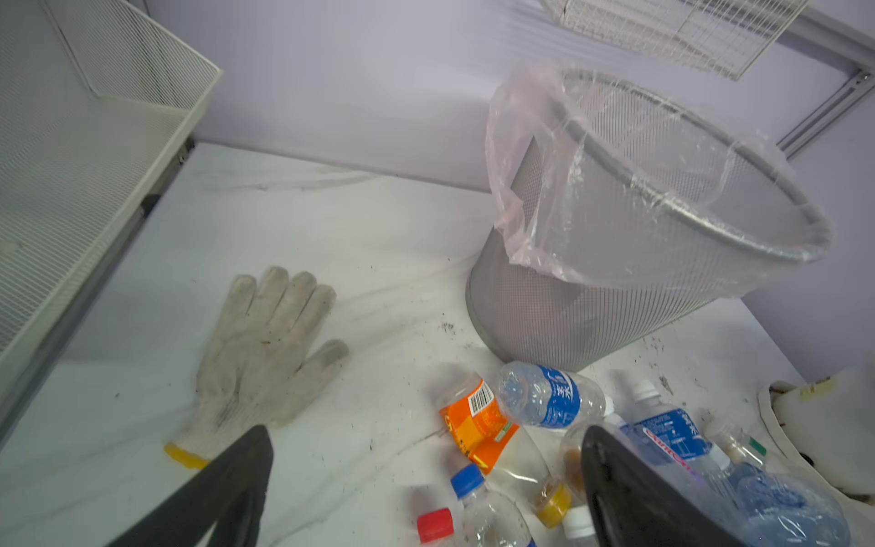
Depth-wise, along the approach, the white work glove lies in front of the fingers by 18.0 centimeters.
